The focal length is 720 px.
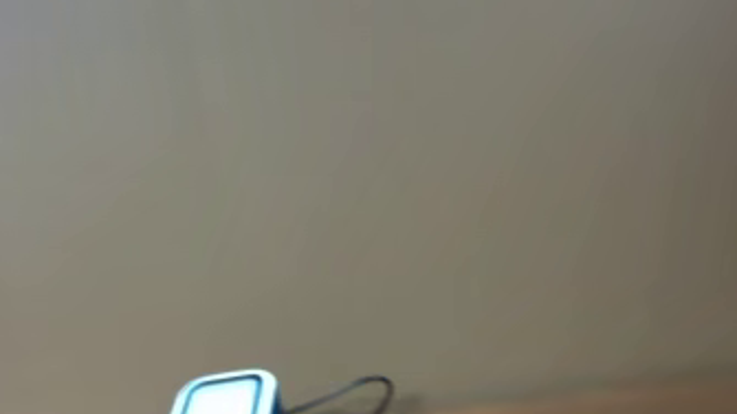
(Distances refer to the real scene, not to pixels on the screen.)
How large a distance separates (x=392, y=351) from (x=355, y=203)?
0.473 feet

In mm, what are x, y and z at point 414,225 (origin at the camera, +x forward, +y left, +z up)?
(639, -40, -17)

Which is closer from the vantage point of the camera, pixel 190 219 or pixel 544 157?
pixel 544 157

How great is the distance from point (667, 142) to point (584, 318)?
16.5cm

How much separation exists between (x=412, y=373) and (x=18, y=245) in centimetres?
40.5

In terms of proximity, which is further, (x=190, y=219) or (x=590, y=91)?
(x=190, y=219)

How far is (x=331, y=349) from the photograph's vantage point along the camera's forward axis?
67.2 cm

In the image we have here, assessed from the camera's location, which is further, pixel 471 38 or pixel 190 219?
pixel 190 219

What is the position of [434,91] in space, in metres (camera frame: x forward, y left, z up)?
(0.613, -0.055, 0.096)

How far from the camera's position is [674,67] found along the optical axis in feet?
1.931

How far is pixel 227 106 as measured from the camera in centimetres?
63.4

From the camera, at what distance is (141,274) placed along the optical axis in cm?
67.6

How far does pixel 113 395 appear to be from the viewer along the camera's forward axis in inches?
27.86

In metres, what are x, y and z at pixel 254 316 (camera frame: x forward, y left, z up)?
(0.674, 0.110, -0.105)

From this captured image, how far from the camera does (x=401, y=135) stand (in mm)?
623

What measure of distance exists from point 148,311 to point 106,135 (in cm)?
17.4

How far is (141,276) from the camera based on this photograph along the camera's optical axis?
26.64 inches

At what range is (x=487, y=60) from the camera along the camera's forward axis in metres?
0.603

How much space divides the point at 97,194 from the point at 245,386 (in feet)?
0.771

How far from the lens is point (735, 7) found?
0.575 meters

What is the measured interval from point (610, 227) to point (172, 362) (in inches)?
16.87
